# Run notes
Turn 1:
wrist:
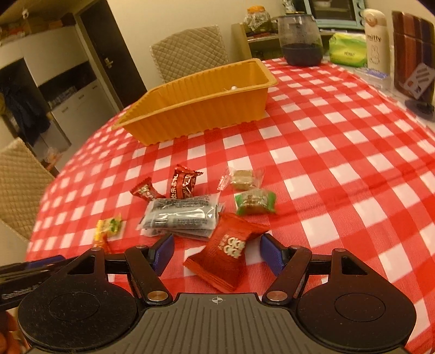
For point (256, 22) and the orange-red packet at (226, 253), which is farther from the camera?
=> Point (256, 22)
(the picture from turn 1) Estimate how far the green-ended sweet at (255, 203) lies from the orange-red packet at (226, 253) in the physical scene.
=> About 6 cm
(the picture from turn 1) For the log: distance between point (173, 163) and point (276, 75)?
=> About 36 cm
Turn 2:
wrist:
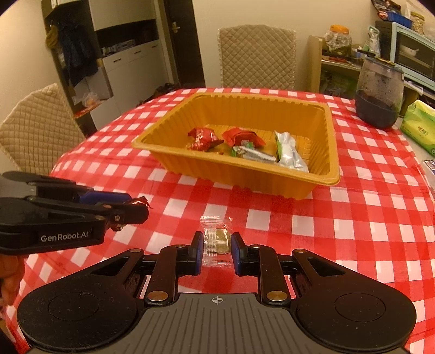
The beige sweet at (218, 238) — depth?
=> About 14 cm
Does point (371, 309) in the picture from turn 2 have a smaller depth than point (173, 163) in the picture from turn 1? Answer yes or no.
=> Yes
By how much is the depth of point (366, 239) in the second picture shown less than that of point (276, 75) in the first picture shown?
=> 25 cm
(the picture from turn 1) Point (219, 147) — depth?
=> About 29 cm
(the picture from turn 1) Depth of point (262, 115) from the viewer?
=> About 30 cm
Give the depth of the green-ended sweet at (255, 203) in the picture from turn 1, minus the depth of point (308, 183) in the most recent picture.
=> -3 cm
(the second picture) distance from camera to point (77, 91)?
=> About 176 cm
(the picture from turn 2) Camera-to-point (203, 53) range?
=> About 120 cm
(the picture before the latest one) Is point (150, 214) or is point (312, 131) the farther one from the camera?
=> Point (312, 131)
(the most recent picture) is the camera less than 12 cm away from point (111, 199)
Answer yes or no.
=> No
